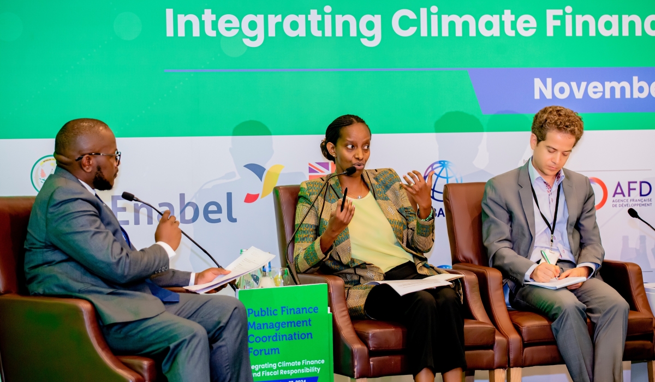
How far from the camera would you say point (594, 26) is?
27.5 ft

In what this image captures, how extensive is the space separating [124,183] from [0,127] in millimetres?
812

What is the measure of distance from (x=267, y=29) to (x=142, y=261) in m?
3.30

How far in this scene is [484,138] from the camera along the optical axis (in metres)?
8.17

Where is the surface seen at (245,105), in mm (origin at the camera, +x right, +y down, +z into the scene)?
(-519, -547, 7719)

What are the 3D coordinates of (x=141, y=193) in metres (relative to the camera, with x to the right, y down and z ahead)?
(-1.16, 0.02, 7.55)

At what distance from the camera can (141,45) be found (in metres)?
7.55

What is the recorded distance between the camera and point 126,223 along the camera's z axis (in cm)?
758

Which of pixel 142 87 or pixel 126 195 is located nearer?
pixel 126 195

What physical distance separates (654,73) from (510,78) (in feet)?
3.60

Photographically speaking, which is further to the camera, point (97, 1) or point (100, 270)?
point (97, 1)

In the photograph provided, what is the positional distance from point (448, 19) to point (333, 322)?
3127mm

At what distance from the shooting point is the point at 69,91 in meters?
7.43

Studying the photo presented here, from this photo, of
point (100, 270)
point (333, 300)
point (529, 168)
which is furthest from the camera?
point (529, 168)

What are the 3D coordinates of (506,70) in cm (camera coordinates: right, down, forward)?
(122, -82, 823)

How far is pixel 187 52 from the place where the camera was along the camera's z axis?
7621mm

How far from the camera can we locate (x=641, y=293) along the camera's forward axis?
631cm

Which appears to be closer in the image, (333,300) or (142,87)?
(333,300)

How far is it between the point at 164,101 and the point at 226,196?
72cm

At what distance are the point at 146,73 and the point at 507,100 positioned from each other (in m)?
2.45

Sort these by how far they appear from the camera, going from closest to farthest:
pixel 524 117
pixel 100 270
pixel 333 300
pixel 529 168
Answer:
pixel 100 270 → pixel 333 300 → pixel 529 168 → pixel 524 117

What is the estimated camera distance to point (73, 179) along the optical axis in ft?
15.9

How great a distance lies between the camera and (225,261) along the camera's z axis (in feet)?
25.5
